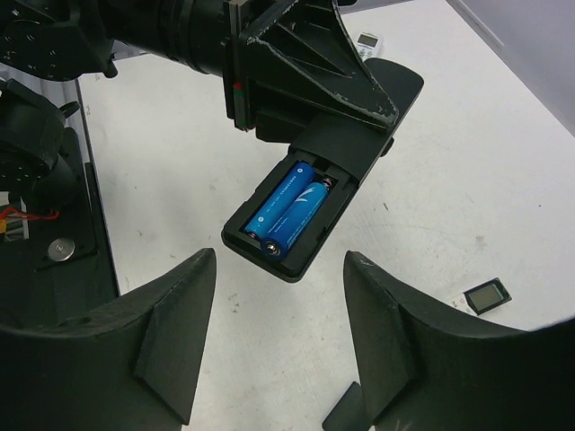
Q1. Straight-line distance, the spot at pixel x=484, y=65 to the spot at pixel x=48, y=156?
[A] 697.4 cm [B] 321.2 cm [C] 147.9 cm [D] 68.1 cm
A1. D

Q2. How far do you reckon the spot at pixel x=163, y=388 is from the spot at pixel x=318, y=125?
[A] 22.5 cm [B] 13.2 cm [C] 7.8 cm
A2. B

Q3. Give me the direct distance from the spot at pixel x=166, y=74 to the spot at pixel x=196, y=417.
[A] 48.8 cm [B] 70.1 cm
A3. A

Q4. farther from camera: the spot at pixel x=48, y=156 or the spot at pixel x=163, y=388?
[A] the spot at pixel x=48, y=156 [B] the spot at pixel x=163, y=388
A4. A

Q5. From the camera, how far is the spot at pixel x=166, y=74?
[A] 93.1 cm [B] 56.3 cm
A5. B

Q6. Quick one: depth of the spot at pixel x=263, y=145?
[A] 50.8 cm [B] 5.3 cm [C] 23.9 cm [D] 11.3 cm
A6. A

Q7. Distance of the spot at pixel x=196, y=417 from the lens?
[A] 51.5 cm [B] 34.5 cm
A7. B

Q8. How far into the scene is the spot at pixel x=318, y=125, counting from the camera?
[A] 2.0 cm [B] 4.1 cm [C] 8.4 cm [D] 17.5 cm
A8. D

